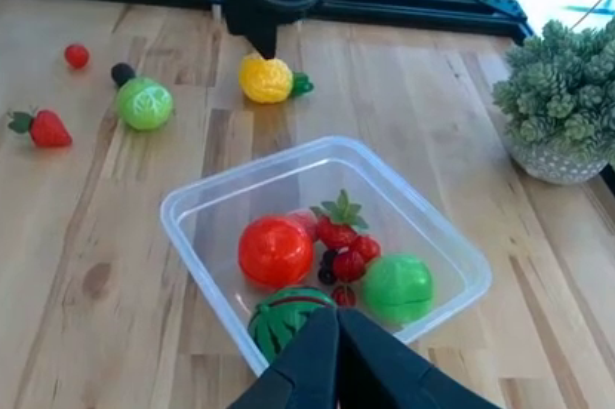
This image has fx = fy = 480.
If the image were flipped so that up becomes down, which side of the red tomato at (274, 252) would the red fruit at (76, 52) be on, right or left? left
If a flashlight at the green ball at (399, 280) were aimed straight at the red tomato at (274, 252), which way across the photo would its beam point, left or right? left
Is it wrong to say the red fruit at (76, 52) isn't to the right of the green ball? no
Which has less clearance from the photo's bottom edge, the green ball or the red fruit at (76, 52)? the green ball
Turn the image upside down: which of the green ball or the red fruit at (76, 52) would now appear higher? the green ball
